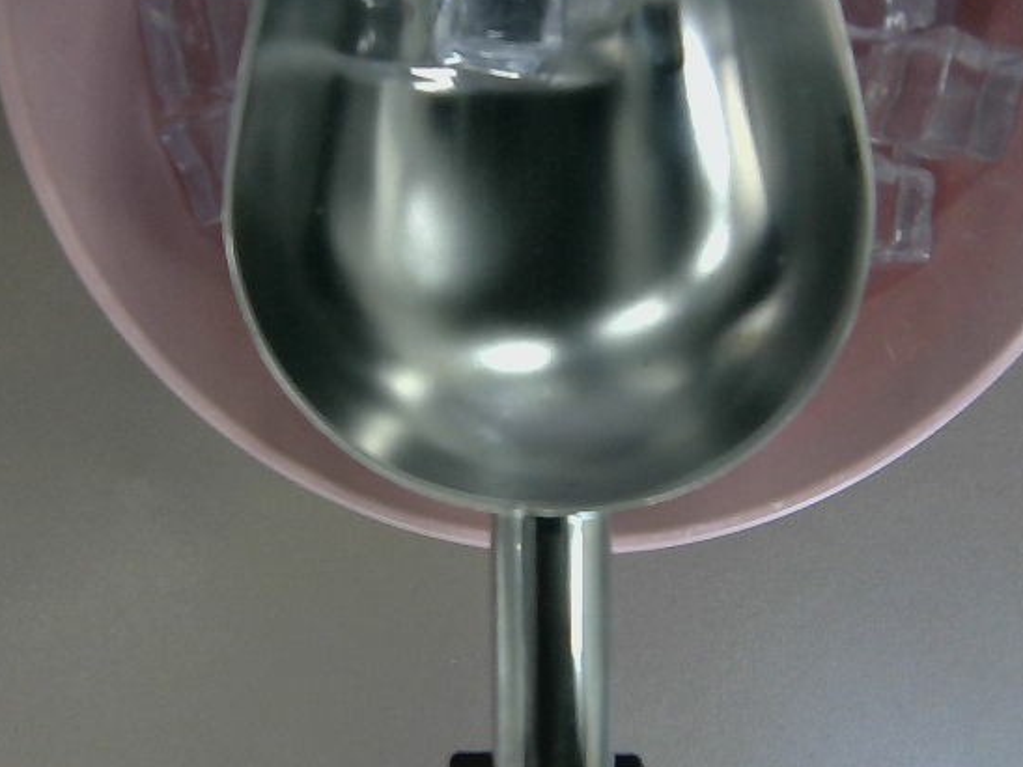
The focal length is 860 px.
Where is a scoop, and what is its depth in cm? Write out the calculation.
Location: (549, 278)
Edge pixels: (254, 334), (846, 334)
Size in the image = 846 - 254 = 592 px
Actual size ≈ 8.7 cm
Distance = focal length · actual size / size in the image = 860 · 8.7 / 592 = 12.6 cm
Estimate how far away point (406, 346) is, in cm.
13.5
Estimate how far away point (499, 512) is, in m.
0.123
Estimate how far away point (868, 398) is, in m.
0.173
